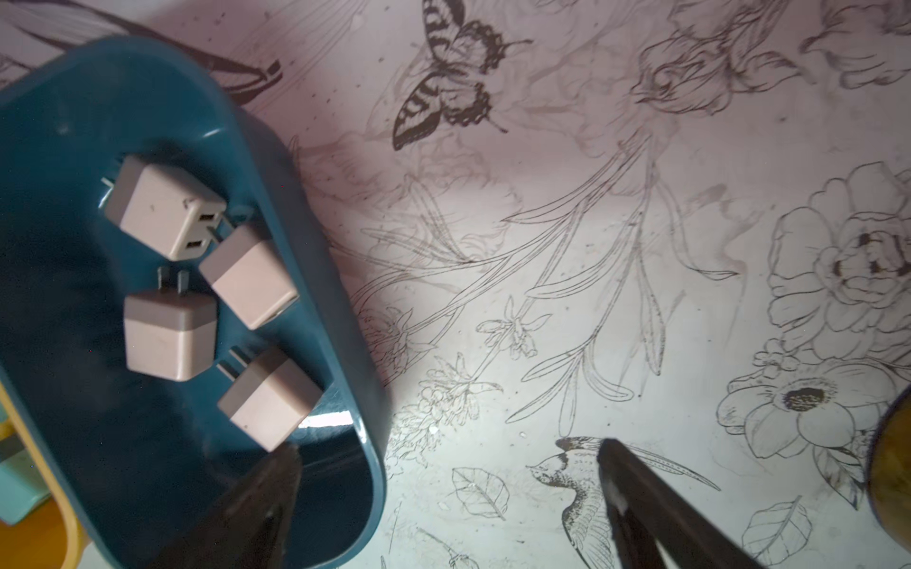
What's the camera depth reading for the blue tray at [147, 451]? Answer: The blue tray at [147, 451] sits about 8.0 in away.
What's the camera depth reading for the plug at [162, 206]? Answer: The plug at [162, 206] sits about 7.0 in away.
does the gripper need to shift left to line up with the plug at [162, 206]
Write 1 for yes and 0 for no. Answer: 1
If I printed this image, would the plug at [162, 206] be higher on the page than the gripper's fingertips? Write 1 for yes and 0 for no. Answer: 1.
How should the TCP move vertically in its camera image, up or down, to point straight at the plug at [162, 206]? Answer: Move up in the image.
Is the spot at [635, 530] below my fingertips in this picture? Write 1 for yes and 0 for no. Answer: 1.
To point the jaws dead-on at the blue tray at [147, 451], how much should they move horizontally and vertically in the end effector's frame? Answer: The sideways and vertical offset from the gripper's axis to the blue tray at [147, 451] is 7.6 in to the left and 3.7 in down.
